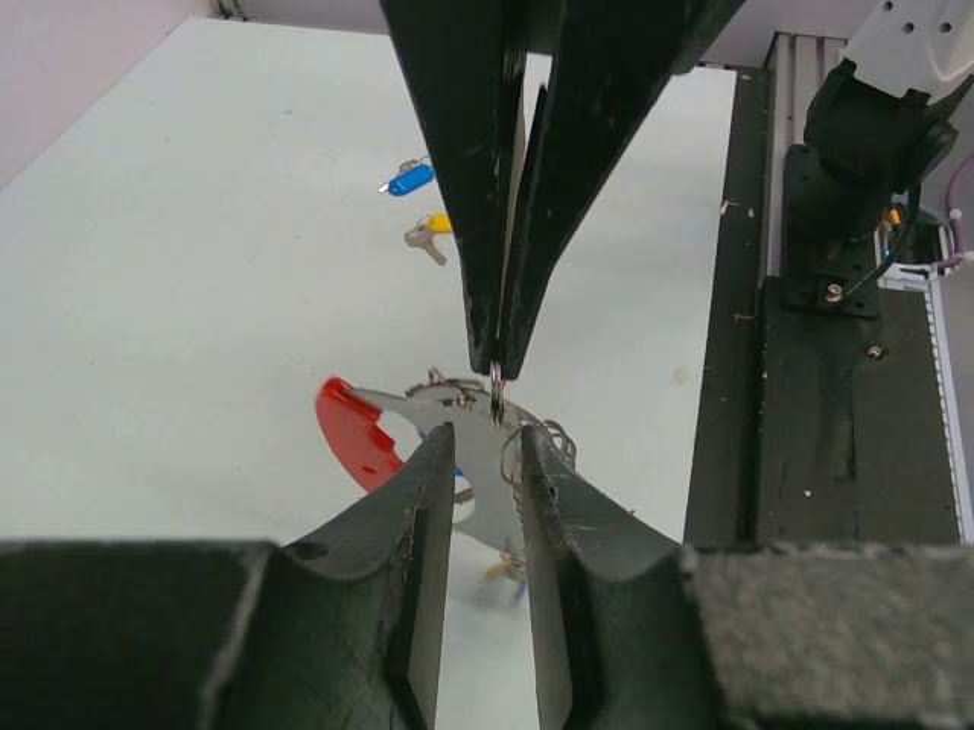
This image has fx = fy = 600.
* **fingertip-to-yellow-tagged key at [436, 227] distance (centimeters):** 41.7
